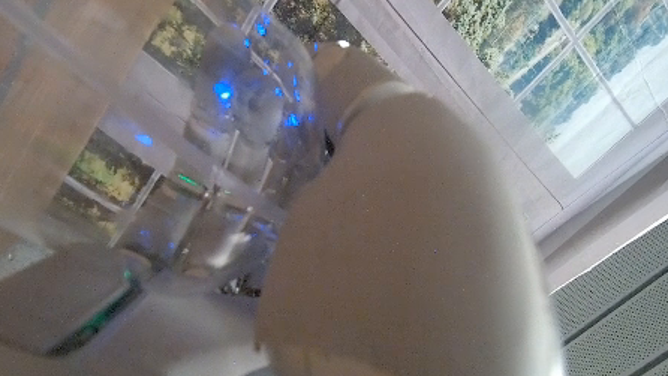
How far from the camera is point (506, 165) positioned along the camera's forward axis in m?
0.638

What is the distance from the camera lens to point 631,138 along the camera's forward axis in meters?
0.636

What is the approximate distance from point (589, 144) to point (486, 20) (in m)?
0.290

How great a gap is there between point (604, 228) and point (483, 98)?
0.358 meters

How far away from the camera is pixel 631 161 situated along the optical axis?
652 millimetres

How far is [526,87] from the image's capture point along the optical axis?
59.1 centimetres

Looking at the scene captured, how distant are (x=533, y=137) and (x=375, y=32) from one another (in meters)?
0.331

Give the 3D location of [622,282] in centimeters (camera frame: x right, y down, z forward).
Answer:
(102.1, 31.5, 123.5)

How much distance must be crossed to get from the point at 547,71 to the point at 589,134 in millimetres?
141

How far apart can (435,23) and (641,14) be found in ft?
1.043

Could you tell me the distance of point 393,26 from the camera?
54.0cm

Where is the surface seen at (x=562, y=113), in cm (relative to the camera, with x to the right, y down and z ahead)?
(38.9, -11.5, 61.2)

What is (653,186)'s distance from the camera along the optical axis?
2.157 ft

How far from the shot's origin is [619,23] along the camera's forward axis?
1.871ft

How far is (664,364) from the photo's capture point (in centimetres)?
103.5

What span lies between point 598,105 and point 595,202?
17.8 centimetres

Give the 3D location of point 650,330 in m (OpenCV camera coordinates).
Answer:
(1.011, 0.426, 1.106)

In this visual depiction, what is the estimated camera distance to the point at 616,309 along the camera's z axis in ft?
3.934
